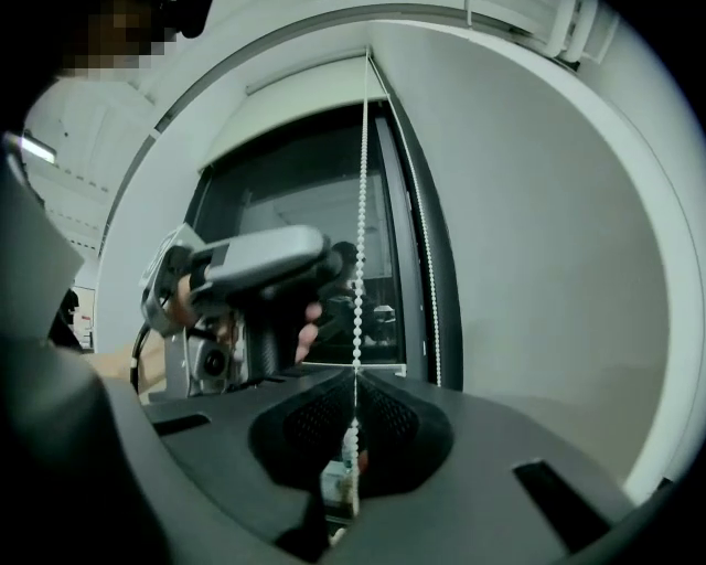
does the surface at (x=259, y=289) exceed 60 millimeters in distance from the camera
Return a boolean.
true

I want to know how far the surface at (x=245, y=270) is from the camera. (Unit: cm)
Depth: 9.4 centimeters.

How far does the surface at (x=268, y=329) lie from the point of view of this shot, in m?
That's 0.133 meters.

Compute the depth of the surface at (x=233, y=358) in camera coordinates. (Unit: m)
It's roughly 0.121 meters from the lens.

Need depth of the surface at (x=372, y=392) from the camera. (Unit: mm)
The surface at (x=372, y=392) sits about 86 millimeters away.

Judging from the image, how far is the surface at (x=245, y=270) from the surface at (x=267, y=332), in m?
approx 0.065 meters

